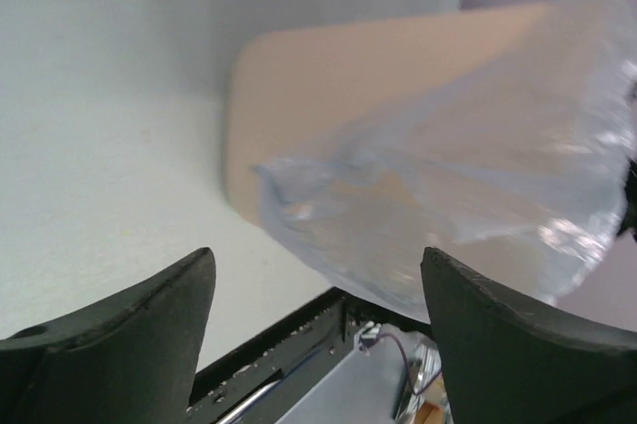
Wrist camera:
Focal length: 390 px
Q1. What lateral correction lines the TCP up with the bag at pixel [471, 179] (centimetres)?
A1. right 7.1

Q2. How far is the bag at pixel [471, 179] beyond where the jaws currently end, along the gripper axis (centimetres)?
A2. 4.4

